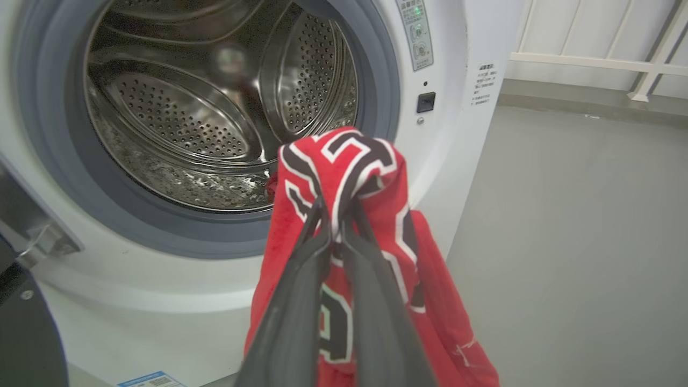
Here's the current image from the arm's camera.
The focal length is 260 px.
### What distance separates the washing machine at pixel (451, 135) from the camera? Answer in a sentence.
The estimated depth of the washing machine at pixel (451, 135) from the camera is 339 millimeters.

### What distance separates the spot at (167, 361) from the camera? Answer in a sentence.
The estimated depth of the spot at (167, 361) from the camera is 409 millimeters.

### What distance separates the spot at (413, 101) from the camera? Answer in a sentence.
The estimated depth of the spot at (413, 101) from the camera is 313 millimeters.

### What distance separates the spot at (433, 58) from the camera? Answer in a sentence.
The estimated depth of the spot at (433, 58) from the camera is 289 millimeters.

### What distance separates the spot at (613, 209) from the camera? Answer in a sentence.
The estimated depth of the spot at (613, 209) from the camera is 788 millimeters.

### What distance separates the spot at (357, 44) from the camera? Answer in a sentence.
The estimated depth of the spot at (357, 44) from the camera is 264 millimeters.

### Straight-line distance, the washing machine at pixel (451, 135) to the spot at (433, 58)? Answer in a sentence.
Measured in 3D, the distance from the washing machine at pixel (451, 135) to the spot at (433, 58) is 99 millimeters.

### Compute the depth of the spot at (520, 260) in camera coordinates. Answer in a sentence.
The depth at the spot at (520, 260) is 680 millimeters.

